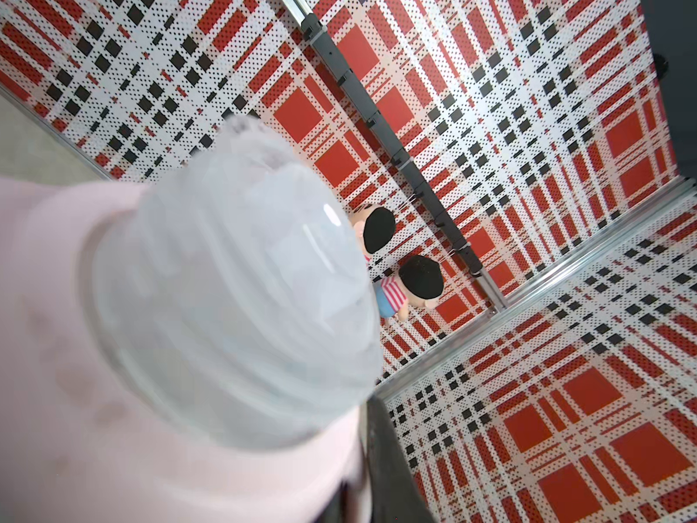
Please tell me whether the point at x=169, y=20 or the point at x=575, y=286 is farther from the camera. the point at x=575, y=286
What's the z-distance of the point at x=422, y=134 from the camera? ~59.4 cm
Determine whether the point at x=342, y=83 is positioned farther from the camera than the point at x=461, y=296. no
